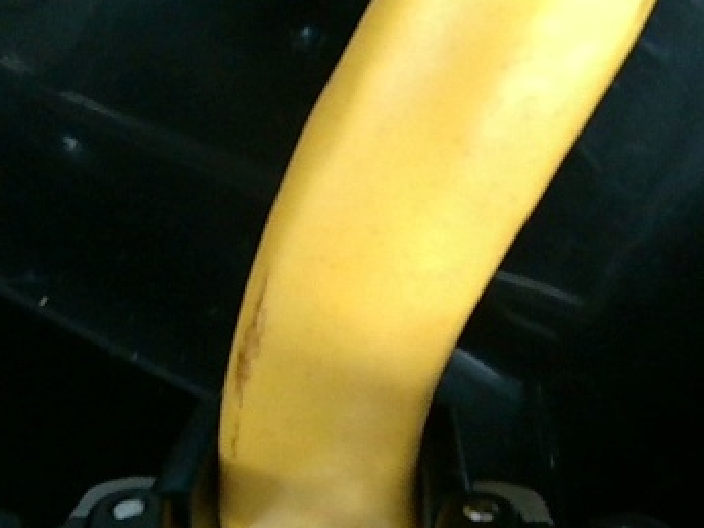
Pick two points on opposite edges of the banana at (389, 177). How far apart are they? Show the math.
Actual span ~ 3.6 cm
Edges: (298, 141), (519, 230)
Apparent span = sqrt((519 - 298)**2 + (230 - 141)**2) = 238 px
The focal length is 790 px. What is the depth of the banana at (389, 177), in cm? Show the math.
Distance from the camera = focal length * actual span / apparent span = 790 * 3.6 / 238 = 11.9 cm
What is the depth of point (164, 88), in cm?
19.0
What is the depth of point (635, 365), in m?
0.209
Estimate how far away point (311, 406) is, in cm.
12.5
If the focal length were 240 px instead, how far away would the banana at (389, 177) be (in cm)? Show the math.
Distance from the camera = focal length * actual span / apparent span = 240 * 3.6 / 238 = 3.6 cm
